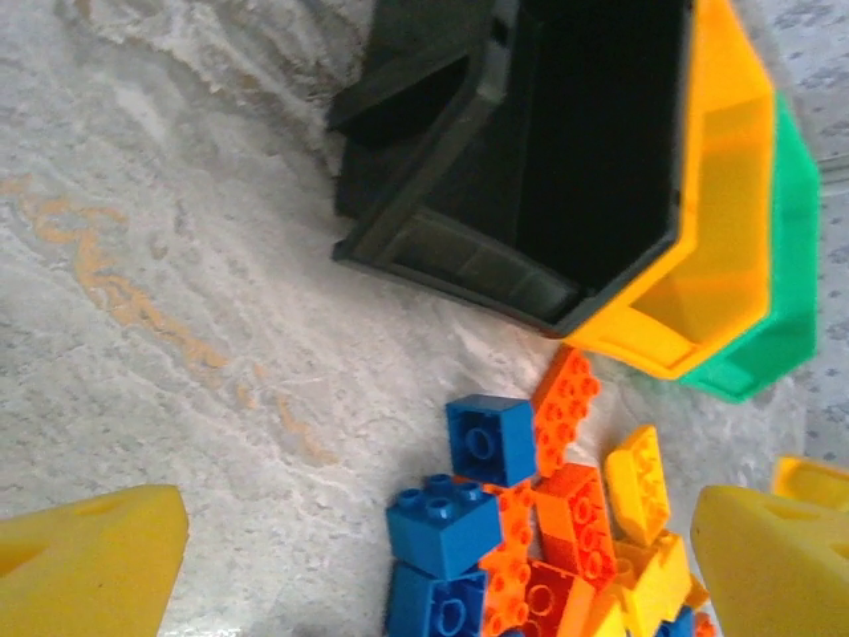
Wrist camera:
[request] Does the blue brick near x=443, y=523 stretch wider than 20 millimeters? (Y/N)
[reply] Y
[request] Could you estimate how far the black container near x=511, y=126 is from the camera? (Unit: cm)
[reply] About 25.7 centimeters
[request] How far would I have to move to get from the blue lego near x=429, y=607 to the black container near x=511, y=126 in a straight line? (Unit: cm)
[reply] About 21.5 centimeters
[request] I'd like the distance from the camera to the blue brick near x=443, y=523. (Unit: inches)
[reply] About 7.2 inches
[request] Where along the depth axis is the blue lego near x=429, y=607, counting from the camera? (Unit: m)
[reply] About 0.184 meters
